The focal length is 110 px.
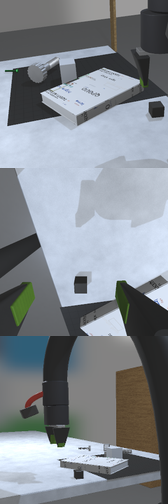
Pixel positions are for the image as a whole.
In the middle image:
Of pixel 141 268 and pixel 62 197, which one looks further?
pixel 141 268

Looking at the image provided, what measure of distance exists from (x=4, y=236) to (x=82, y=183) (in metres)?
1.083

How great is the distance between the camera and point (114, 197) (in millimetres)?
147

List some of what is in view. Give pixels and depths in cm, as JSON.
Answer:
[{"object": "book", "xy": [112, 317], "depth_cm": 19.9}, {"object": "cube", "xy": [80, 285], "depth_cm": 17.6}]

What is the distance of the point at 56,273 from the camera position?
19.4 cm

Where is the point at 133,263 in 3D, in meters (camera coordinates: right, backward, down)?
(0.085, -0.182, 0.019)

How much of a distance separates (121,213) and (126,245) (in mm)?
50

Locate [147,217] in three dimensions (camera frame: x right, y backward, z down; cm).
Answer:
(9.3, -15.5, -5.0)

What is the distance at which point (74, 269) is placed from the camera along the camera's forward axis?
19.0 cm

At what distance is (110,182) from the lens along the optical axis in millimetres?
141

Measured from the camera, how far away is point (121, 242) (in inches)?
6.68

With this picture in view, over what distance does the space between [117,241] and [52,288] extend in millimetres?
1146

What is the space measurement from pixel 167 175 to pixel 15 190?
1.011 m

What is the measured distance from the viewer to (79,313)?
22.7cm

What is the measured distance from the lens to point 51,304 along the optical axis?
1247 mm

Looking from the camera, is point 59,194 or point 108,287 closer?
point 59,194

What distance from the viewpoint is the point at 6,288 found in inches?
46.61
